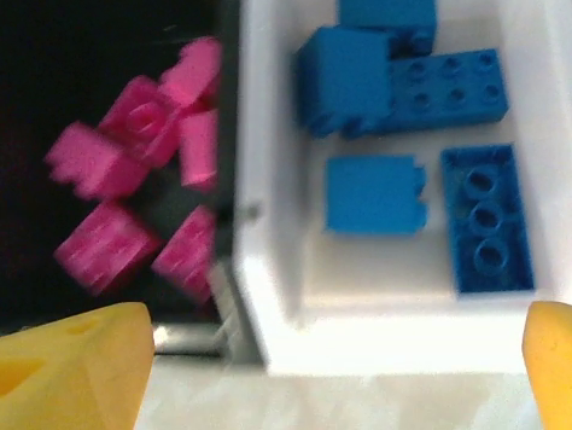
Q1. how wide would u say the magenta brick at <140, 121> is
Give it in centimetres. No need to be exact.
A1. About 4 centimeters.

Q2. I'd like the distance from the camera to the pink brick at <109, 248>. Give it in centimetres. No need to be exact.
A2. About 22 centimeters.

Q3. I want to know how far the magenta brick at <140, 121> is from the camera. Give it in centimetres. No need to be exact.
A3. About 24 centimeters.

